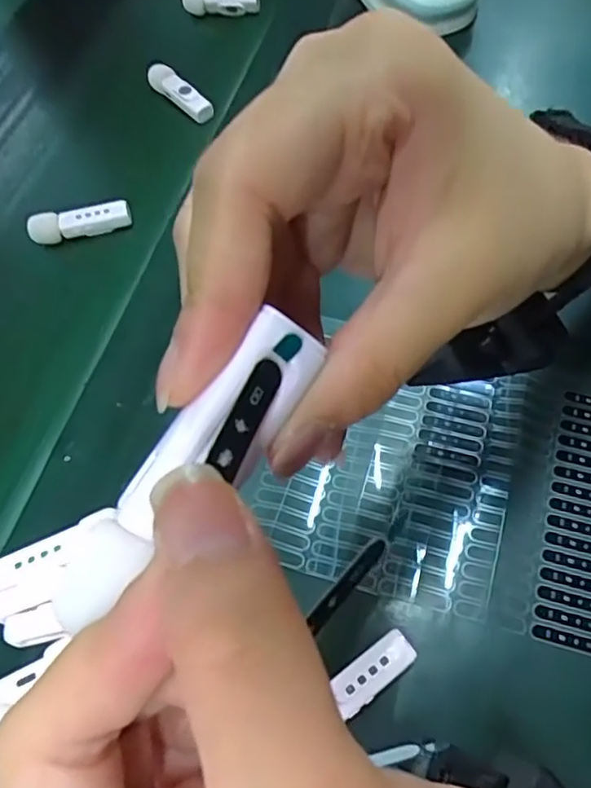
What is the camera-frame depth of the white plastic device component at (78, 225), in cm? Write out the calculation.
Opposite edges: (26, 232), (131, 214)
Real span across the line of sight ≈ 7.1 cm
Span in the image = sqrt((131 - 26)^2 + (232 - 214)^2) = 107 px
Focal length ≈ 600 px
Distance from the camera = focal length * real span / span in the image = 600 * 7.1 / 107 = 39.8 cm
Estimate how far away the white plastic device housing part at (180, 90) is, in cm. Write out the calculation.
Opposite edges: (148, 67), (210, 119)
Real span across the line of sight ≈ 6.1 cm
Span in the image = sqrt((210 - 148)^2 + (119 - 67)^2) = 81 px
Distance from the camera = focal length * real span / span in the image = 600 * 6.1 / 81 = 45.2 cm
